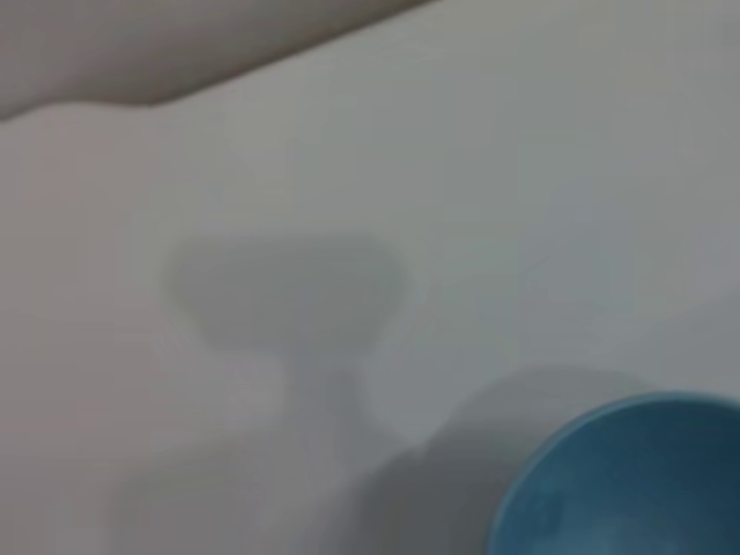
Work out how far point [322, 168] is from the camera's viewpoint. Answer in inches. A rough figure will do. 13
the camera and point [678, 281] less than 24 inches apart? Yes
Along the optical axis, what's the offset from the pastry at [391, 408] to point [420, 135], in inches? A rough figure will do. Not in view
